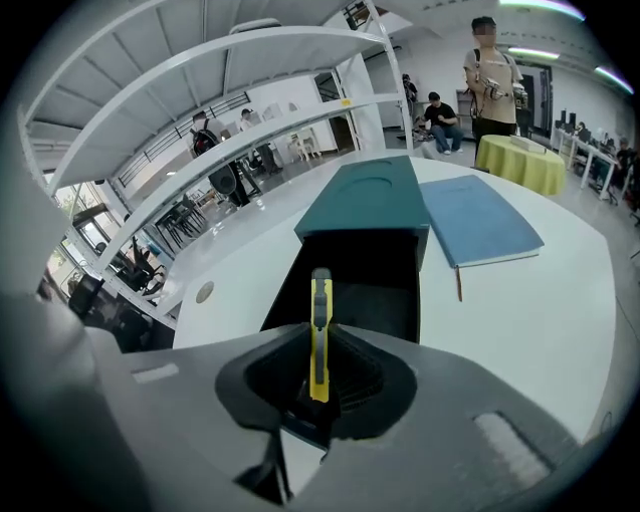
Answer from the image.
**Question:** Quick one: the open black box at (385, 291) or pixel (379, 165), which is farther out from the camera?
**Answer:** Pixel (379, 165).

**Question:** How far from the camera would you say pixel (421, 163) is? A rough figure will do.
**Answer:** Roughly 35 centimetres.

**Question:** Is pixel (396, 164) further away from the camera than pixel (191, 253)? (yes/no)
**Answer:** No.

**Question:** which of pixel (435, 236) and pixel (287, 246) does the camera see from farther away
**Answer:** Pixel (287, 246).

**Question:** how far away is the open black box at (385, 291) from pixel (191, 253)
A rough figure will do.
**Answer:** Roughly 116 centimetres.

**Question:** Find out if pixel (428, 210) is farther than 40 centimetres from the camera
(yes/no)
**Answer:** No.

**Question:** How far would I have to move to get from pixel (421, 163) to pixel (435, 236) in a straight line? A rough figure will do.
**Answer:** Roughly 32 centimetres.

